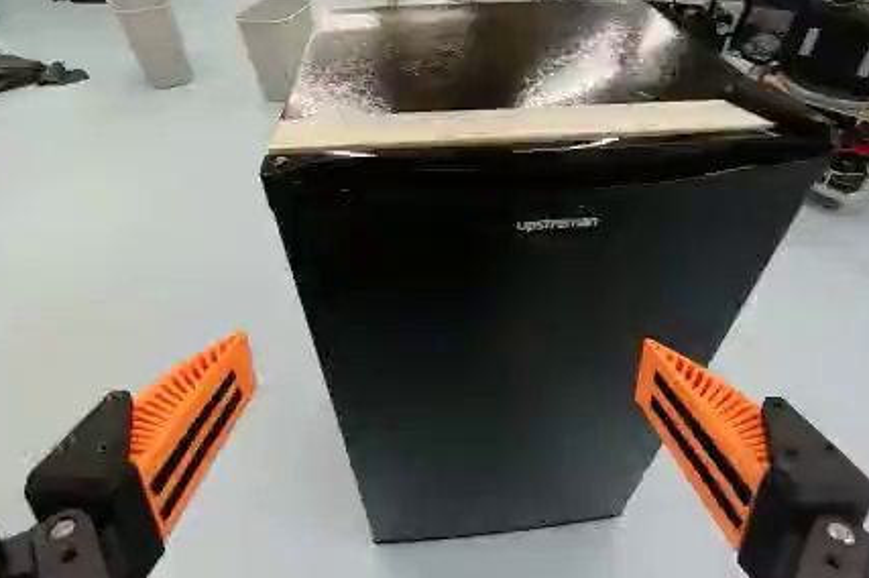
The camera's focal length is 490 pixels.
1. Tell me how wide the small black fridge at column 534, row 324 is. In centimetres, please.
46.0 centimetres
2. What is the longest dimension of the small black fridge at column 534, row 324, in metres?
0.866 metres
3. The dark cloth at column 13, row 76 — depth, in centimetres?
241.3 centimetres
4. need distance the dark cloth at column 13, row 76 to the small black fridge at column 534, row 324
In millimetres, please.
3127 millimetres
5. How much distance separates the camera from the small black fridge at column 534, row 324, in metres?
0.511 metres
